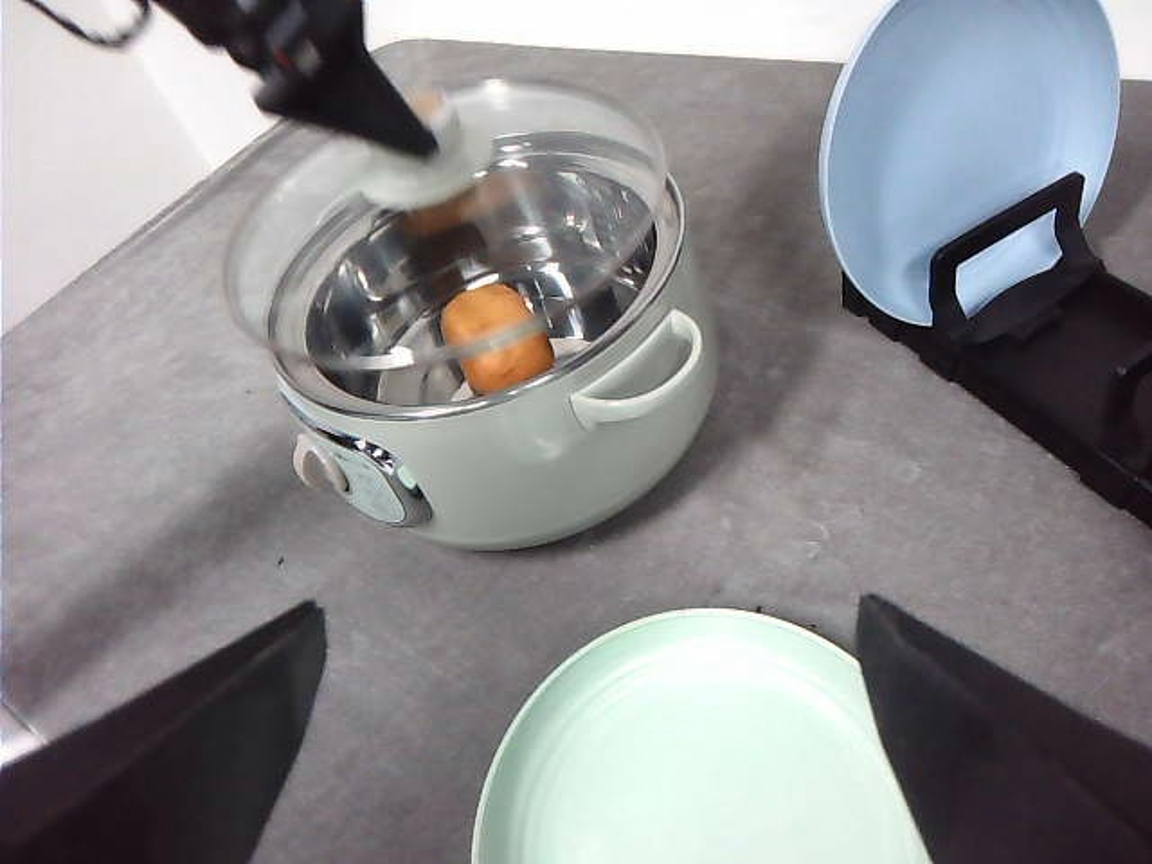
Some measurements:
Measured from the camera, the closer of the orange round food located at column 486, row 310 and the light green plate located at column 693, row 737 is the light green plate.
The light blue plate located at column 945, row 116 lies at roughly 46.5 centimeters from the camera.
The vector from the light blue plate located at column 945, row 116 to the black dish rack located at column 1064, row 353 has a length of 15.1 centimeters.
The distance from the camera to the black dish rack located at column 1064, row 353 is 46.8 centimeters.
